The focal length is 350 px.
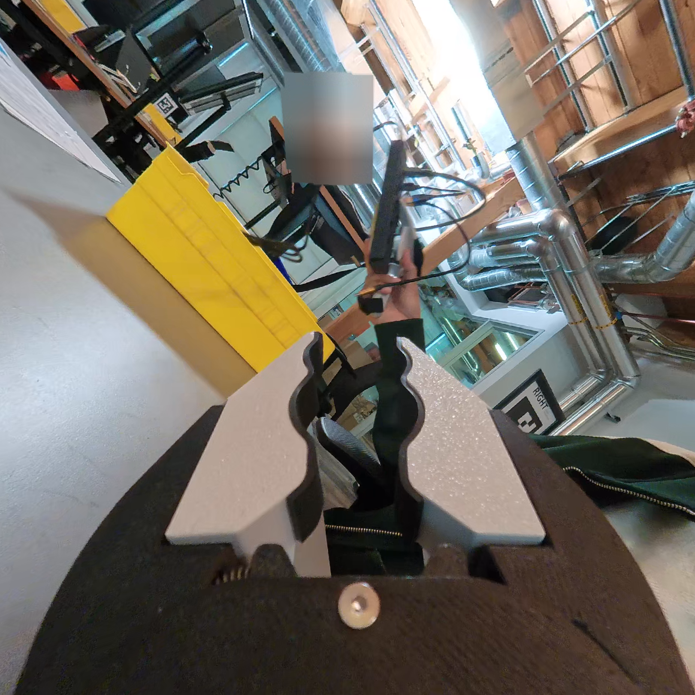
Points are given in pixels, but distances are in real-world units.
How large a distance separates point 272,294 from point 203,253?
0.09m

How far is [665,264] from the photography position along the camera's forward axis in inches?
82.14

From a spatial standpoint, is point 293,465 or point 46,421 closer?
point 293,465

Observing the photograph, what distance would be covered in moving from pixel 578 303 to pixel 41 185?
10.787 ft

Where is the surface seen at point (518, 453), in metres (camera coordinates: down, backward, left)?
(0.025, -0.077, -0.040)

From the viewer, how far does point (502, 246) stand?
3.19 metres

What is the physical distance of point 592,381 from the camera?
2971 mm

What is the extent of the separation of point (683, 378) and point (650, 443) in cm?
332.1

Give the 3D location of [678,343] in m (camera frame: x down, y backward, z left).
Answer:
(-0.018, -2.699, -2.705)

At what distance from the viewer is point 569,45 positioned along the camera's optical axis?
8.559 feet

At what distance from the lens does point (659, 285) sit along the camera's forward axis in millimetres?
2566

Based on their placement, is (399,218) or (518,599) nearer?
(518,599)

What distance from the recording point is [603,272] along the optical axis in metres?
2.59

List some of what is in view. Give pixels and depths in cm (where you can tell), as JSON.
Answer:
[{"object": "grey table", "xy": [42, 360], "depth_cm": 17.1}, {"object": "black hub", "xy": [388, 209], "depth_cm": 48.1}, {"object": "dark green jacket", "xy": [621, 471]}]

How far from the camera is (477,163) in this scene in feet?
9.59

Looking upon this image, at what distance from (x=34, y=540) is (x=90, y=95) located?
343.9cm

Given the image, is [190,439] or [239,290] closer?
[190,439]

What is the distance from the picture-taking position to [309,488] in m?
0.07
